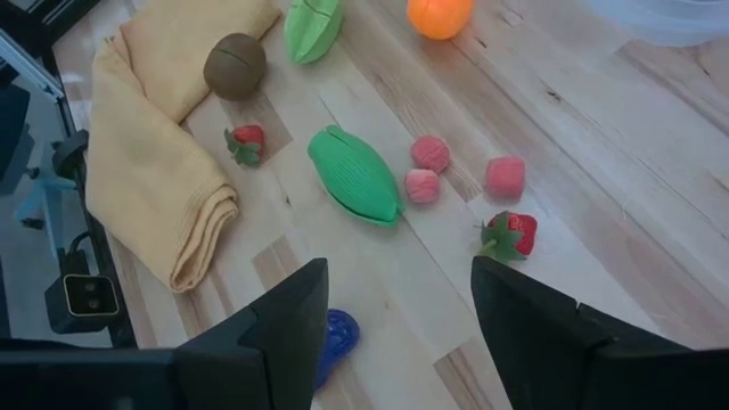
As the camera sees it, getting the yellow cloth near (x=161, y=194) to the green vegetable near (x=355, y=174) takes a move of 19.3 cm right, 1.1 cm up and 8.9 cm back.
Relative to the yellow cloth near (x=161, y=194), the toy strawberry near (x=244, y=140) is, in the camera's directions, 9.1 cm right, 4.7 cm up and 2.8 cm back.
